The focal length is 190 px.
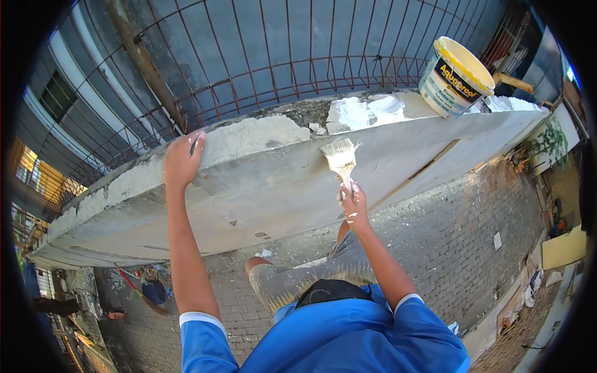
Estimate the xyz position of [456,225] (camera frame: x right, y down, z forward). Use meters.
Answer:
(2.109, 0.535, 1.951)

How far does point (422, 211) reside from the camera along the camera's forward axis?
2.079m

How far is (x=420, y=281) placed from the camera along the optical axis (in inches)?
69.24

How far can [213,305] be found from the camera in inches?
10.41

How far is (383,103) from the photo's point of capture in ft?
1.399

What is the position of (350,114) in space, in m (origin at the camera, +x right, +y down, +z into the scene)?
(0.116, -0.174, 0.427)

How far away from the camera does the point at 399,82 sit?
76.9 centimetres

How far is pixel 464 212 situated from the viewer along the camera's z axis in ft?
6.580

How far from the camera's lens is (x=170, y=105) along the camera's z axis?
56.9cm

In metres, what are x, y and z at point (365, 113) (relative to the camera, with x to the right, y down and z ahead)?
(0.153, -0.177, 0.423)

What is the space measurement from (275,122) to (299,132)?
5.7cm

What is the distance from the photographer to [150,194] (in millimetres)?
383

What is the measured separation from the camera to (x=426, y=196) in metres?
2.174
